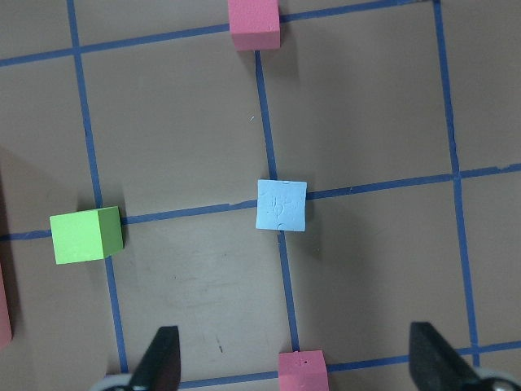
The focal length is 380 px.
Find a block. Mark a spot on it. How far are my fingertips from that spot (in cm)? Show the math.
Where the fingertips would meet: at (291, 332), depth ≈ 16.0 cm
Block: at (87, 235), depth ≈ 45.4 cm
Forward = object depth - fingertip depth = 45.4 - 16.0 = 29.4 cm
Right of the fingertips ≈ -22.3 cm
Down from the fingertips ≈ -1.1 cm
Straight-line distance = sqrt(forward^2 + right^2 + down^2) = sqrt(29.4^2 + (-22.3)^2 + (-1.1)^2) = 36.9 cm
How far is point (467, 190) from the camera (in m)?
0.493
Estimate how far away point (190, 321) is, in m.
0.514
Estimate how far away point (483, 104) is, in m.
0.486
